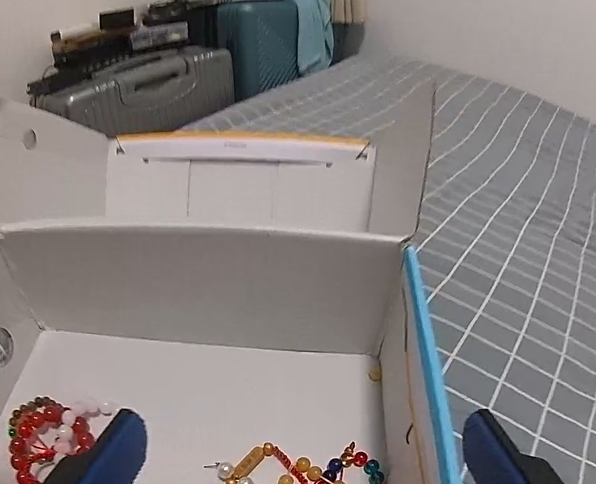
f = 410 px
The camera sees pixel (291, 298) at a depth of 30.4 cm.
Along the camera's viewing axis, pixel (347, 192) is 50.0 cm out.
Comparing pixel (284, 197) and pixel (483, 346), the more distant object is pixel (284, 197).
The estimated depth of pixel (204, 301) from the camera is 31.2 cm.
